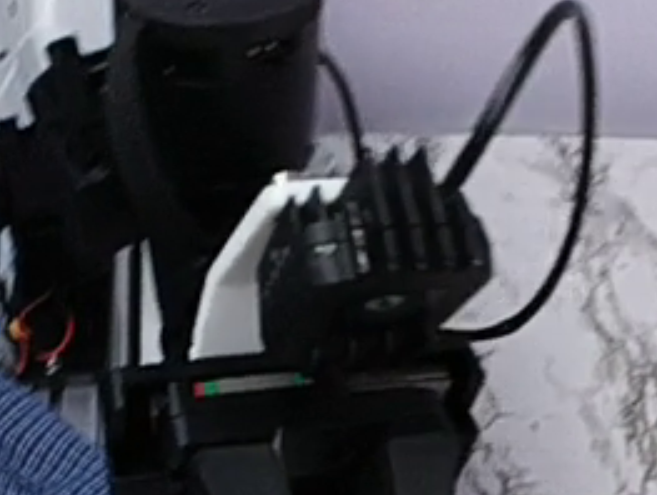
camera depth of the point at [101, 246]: 31.5 cm.
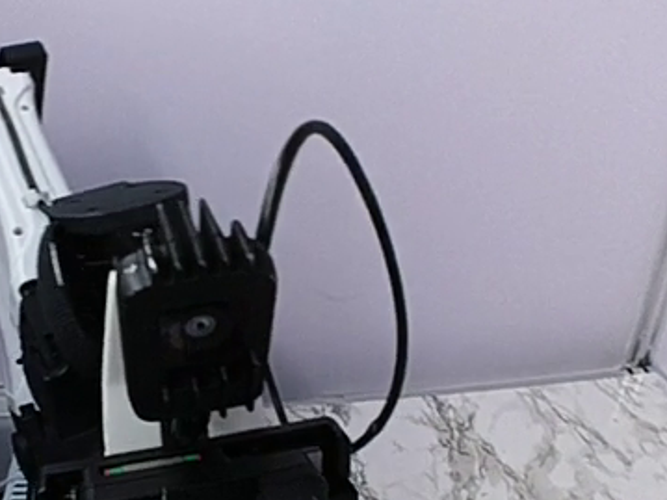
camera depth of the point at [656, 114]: 76.3 cm.
